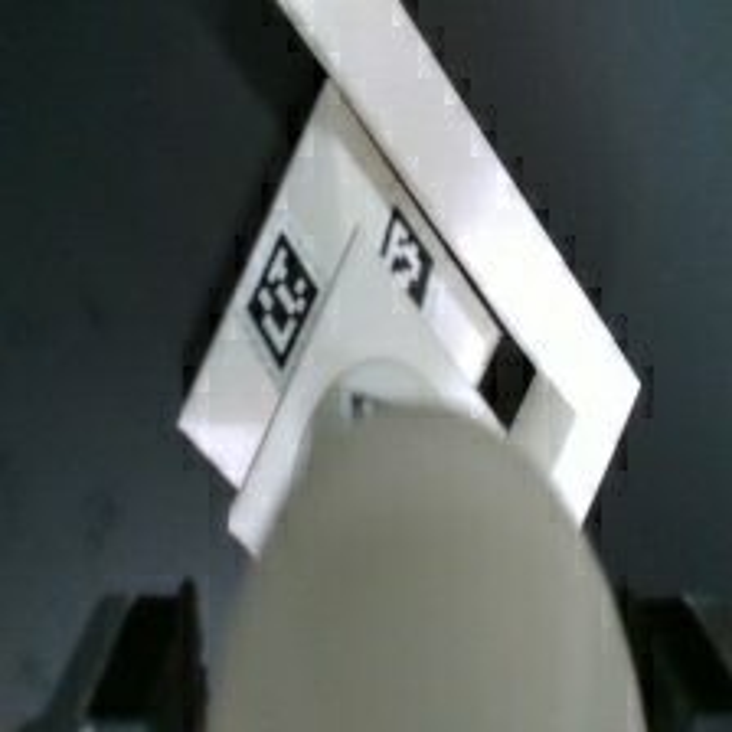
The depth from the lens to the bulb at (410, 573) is 3 inches.
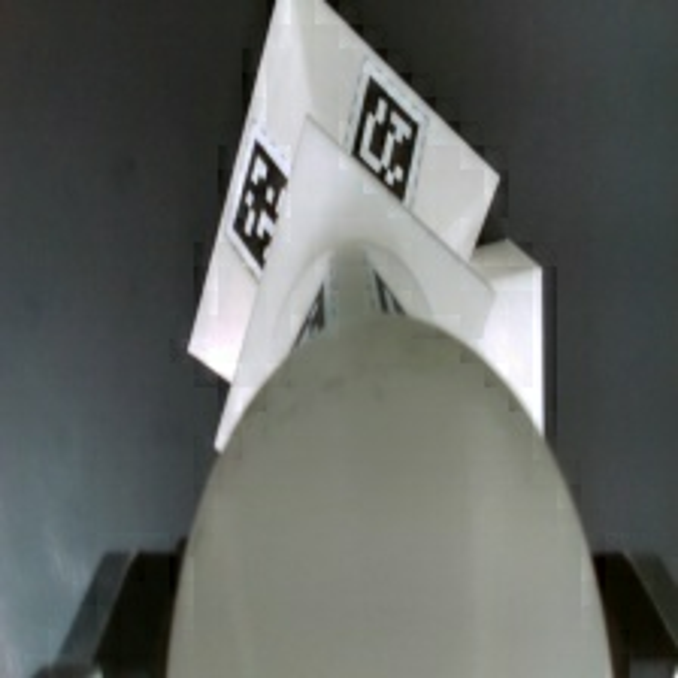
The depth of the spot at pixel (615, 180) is 8 inches.
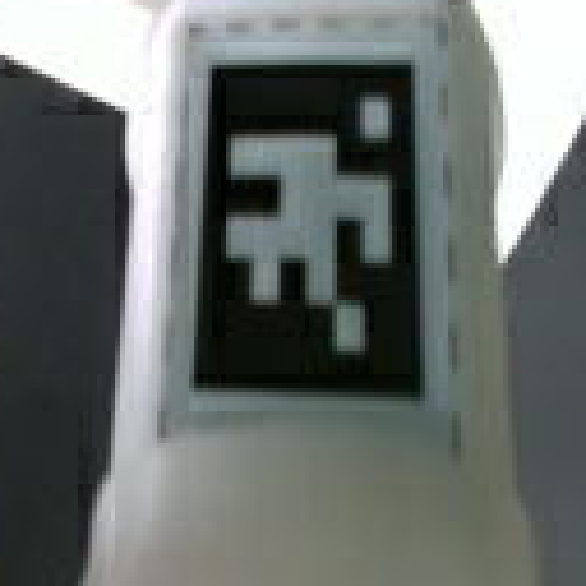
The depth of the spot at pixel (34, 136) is 9 inches.
